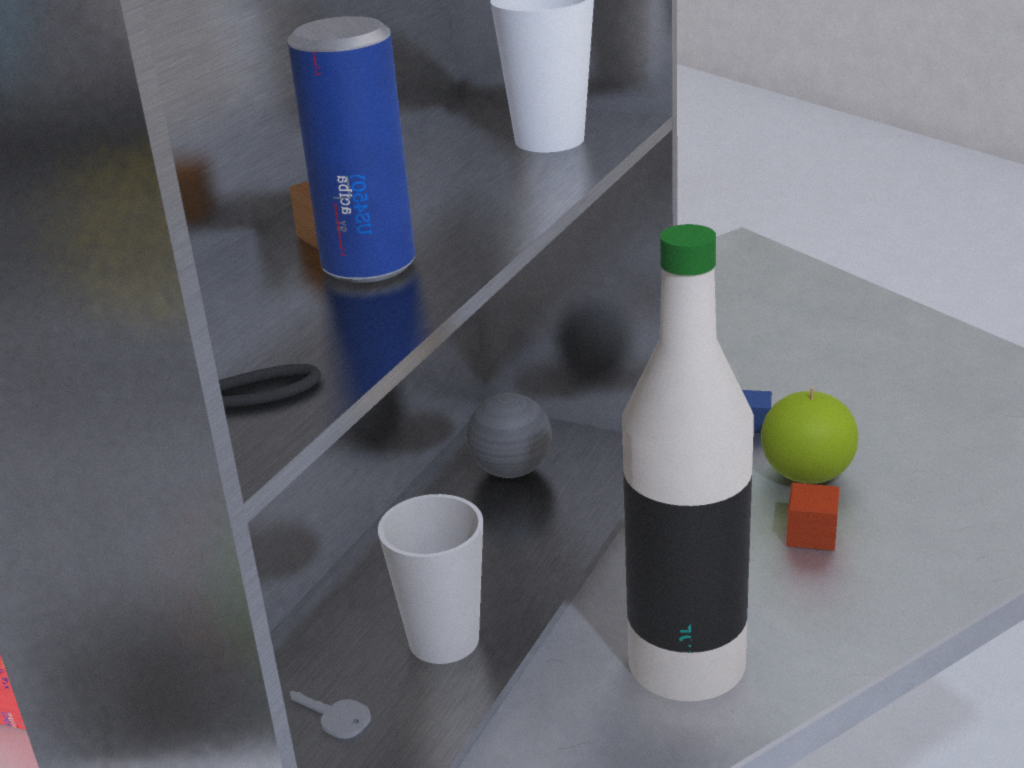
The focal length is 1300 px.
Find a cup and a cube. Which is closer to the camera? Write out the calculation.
Cup: at (436, 578), depth ≈ 80.5 cm
Cube: at (812, 516), depth ≈ 92.9 cm
Depths: 80.5 < 92.9
Closer: cup
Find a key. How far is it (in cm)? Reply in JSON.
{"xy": [338, 715], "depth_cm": 81.0}
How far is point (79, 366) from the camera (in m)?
0.53
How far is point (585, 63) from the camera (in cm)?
85.7
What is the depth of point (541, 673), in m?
0.85
